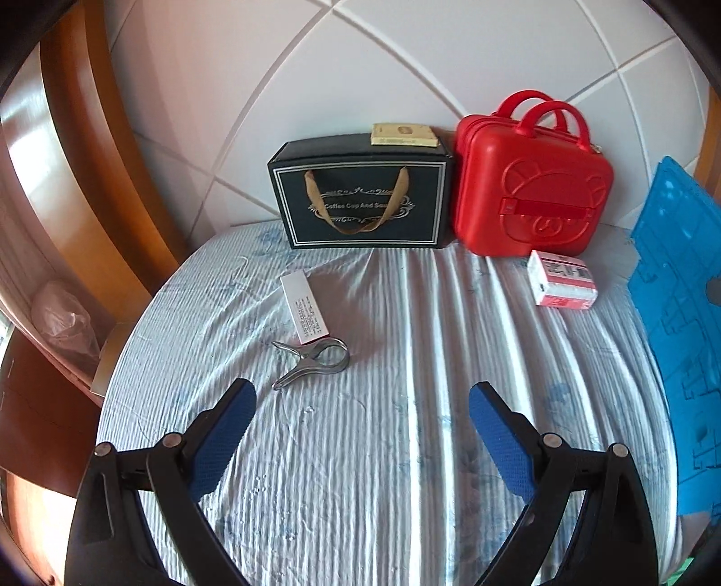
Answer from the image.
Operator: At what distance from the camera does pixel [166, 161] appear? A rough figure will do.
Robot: 44 centimeters.
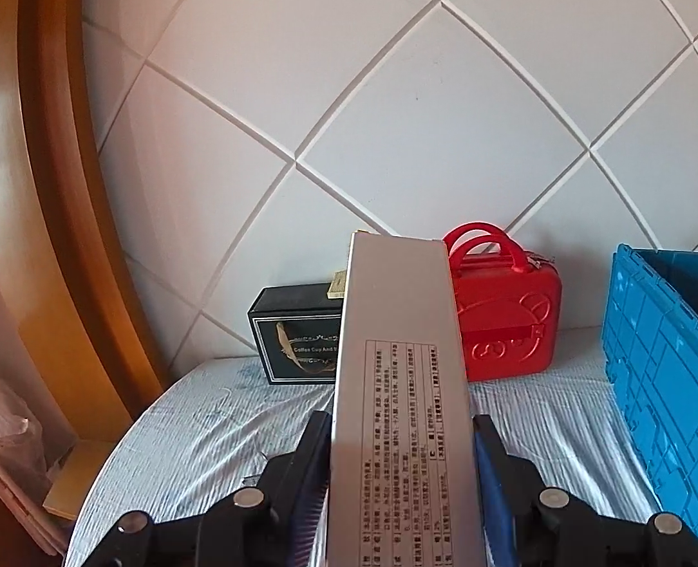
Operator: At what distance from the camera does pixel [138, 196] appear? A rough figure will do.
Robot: 79 centimeters.
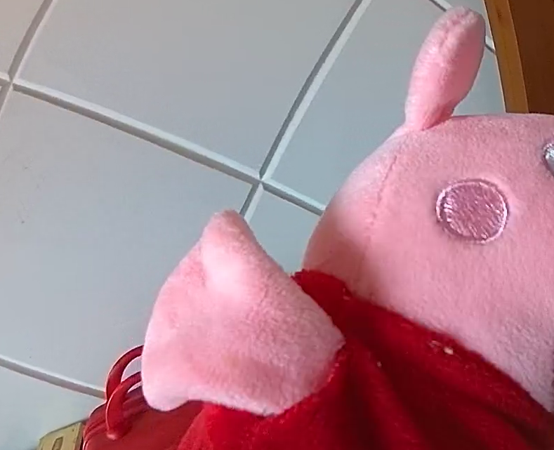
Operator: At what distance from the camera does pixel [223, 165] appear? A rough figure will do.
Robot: 63 centimeters.
